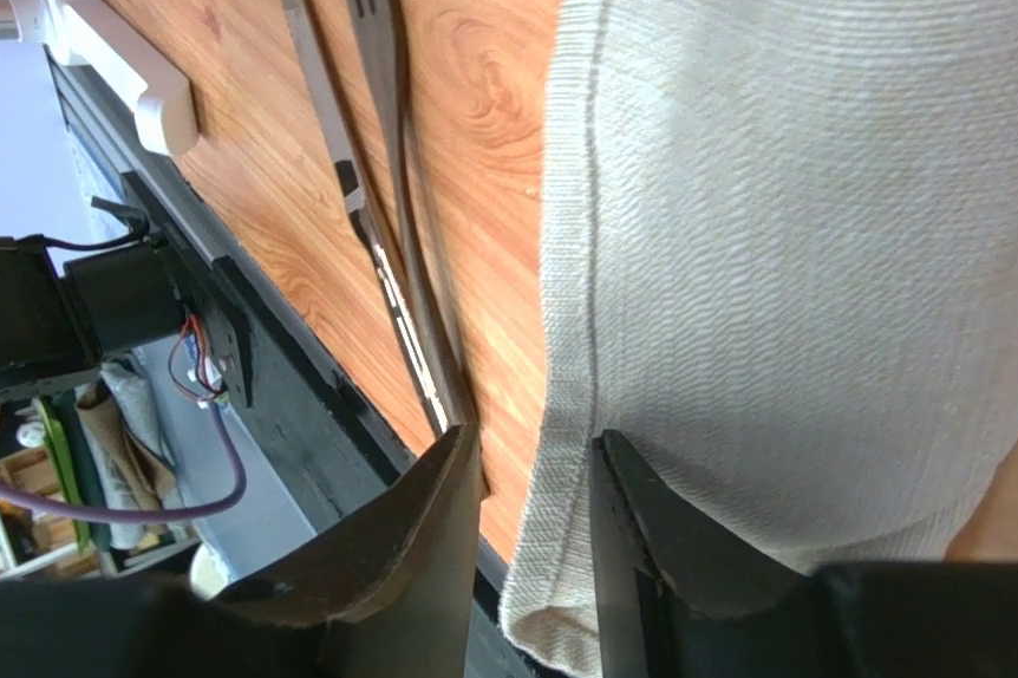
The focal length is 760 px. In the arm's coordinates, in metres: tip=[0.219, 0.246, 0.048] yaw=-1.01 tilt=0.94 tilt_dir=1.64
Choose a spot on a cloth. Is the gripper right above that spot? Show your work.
Cloth: at (830, 87)
Going straight down, the gripper lands at: (537, 437)
Error right in the picture ≈ 0.041 m
Error up in the picture ≈ 0.069 m
Picture right, in the arm's axes = (cos(yaw), sin(yaw)) = (cos(-1.01), sin(-1.01)) = (0.532, -0.847)
Picture up, in the arm's axes = (-sin(yaw), cos(yaw)) = (0.847, 0.532)
Move = error right × picture right + error up × picture up = 0.041 × (0.532, -0.847) + 0.069 × (0.847, 0.532) = (0.080, 0.002) m
Goal = tip + move = (0.219, 0.246) + (0.080, 0.002) = (0.299, 0.248) m
Distance to move = √(0.080² + 0.002²) = 0.080 m
Lined up (within 0.02 m)? 0.080 ≥ 0.02, so no
